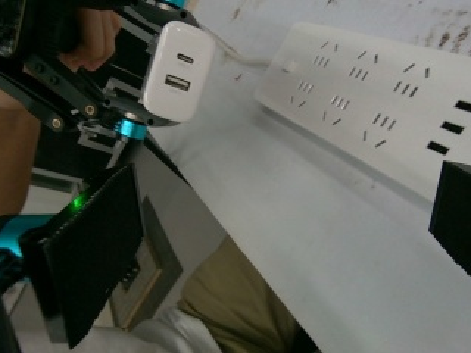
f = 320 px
Would you mind estimating how wide the charger at pixel (x=177, y=72) is? Answer: Roughly 27 mm
What's nearer the camera in this picture, the charger at pixel (x=177, y=72) or the power strip at pixel (x=414, y=106)? Answer: The charger
How long is the charger at pixel (x=177, y=72), measured along its longest visible side? Answer: Roughly 47 mm
Please determine how far apart the power strip at pixel (x=414, y=106) and the charger at pixel (x=177, y=72) are. Answer: Roughly 149 mm
